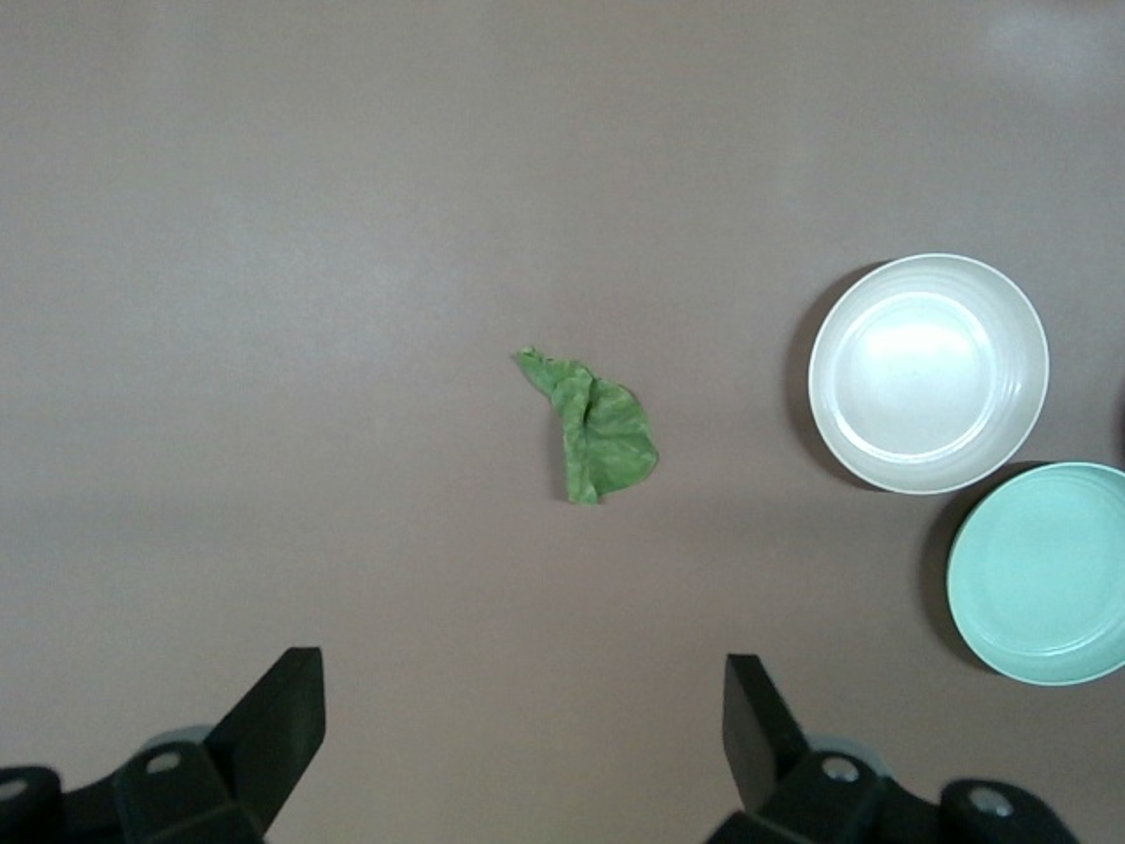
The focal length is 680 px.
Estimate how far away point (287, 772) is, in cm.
13.3
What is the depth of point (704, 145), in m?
0.56
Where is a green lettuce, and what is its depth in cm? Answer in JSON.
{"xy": [600, 431], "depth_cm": 57.6}
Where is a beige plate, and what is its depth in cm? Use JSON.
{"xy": [929, 371], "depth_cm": 57.5}
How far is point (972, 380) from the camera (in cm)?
57.6
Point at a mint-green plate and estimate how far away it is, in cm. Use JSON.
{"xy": [1045, 574], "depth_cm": 59.8}
